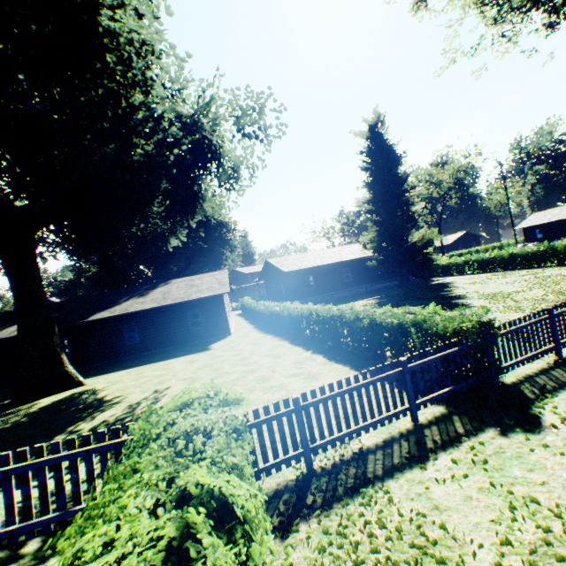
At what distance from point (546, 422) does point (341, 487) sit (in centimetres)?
402

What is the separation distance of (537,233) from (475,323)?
62.1m

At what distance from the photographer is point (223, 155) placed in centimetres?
1841

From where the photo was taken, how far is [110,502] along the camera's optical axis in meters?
2.45

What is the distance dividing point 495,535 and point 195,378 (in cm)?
1154

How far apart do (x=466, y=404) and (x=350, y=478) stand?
11.0 ft

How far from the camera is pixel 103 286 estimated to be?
42.2m

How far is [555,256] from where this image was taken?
83.0ft

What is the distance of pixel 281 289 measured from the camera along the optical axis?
35.0 m

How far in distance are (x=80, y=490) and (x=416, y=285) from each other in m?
34.2

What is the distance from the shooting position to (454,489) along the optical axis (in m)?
4.19

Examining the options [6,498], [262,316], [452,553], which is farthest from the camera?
[262,316]

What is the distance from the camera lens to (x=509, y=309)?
44.1 feet

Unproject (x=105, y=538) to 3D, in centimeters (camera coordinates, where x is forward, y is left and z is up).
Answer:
(198, 124, -179)

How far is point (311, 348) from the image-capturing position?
45.6 ft

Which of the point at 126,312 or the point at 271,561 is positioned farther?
the point at 126,312

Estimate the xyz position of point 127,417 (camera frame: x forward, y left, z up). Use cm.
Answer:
(973, 533, -464)

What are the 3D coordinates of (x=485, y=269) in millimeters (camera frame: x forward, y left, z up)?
(31422, -22535, 1522)

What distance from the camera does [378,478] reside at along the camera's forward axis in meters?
4.69

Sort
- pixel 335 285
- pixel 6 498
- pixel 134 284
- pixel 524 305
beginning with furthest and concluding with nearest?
pixel 134 284 > pixel 335 285 > pixel 524 305 > pixel 6 498

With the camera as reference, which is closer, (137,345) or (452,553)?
(452,553)

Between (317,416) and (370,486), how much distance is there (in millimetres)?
1367

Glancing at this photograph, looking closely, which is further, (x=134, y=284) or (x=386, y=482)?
(x=134, y=284)
